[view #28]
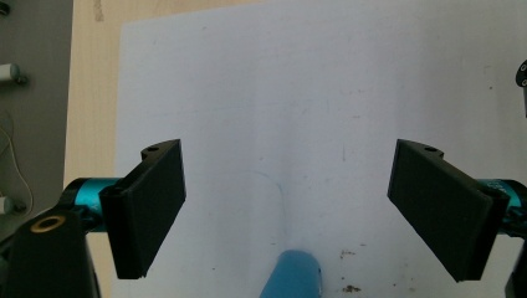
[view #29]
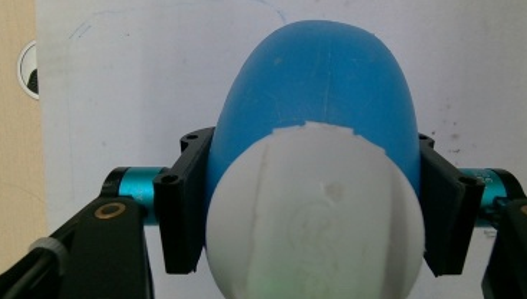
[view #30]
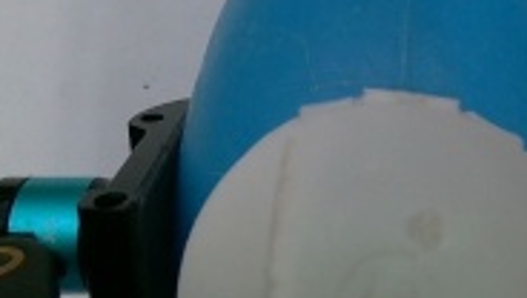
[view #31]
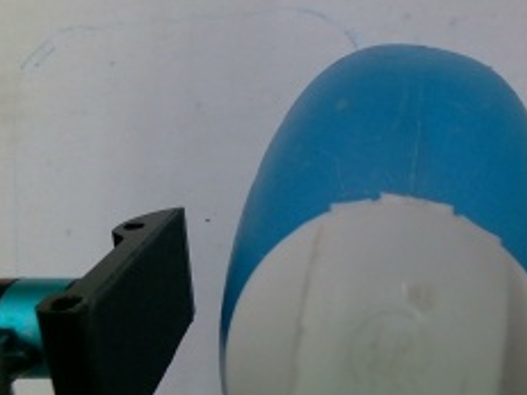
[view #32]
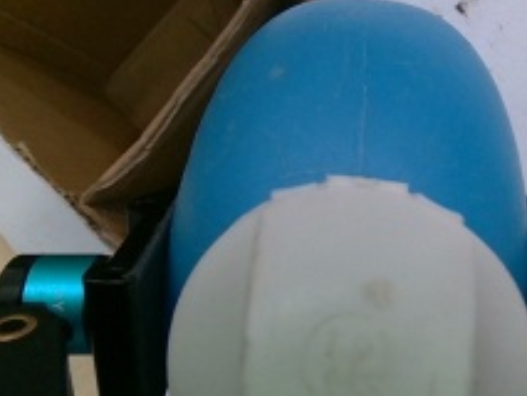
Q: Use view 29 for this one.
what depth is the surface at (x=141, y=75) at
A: I'd say 24.9 centimeters.
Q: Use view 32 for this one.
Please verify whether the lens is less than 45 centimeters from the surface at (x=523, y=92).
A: yes
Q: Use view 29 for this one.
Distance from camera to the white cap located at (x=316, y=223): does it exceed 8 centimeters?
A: no
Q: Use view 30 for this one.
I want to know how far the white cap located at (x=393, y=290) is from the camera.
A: 5.8 centimeters, roughly.
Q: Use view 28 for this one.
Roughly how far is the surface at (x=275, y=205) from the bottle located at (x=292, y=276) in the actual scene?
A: roughly 8.2 centimeters
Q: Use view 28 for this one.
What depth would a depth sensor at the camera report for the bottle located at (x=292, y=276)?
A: Roughly 21.2 centimeters.
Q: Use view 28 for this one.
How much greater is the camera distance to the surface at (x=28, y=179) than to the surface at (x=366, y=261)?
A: My estimate is 92.3 centimeters.
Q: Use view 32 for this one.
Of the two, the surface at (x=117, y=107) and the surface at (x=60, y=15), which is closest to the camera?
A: Looks like the surface at (x=60, y=15).
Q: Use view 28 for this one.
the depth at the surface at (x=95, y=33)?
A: About 35.4 centimeters.
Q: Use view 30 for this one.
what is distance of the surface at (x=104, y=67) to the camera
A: Somewhere near 26.5 centimeters.
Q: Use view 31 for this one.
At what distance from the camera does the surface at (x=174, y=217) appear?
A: The surface at (x=174, y=217) sits about 10.8 centimeters away.
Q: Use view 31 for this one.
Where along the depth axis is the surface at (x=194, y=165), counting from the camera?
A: The camera is 25.5 centimeters from the surface at (x=194, y=165).
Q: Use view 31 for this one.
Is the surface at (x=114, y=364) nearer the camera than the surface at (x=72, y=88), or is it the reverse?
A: That's the surface at (x=114, y=364).
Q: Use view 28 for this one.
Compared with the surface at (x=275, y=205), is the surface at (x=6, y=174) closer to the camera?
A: no
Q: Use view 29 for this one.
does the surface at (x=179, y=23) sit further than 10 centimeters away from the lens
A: yes
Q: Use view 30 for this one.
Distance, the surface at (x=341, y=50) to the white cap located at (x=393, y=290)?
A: About 3.2 centimeters apart.
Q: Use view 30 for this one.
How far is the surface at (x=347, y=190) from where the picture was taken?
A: Approximately 6.2 centimeters.
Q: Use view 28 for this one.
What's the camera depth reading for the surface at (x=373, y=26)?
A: I'd say 28.4 centimeters.
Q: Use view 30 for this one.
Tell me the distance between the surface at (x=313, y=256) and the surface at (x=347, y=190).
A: I'd say 0.7 centimeters.
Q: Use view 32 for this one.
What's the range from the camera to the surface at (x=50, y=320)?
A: Maybe 7.4 centimeters.
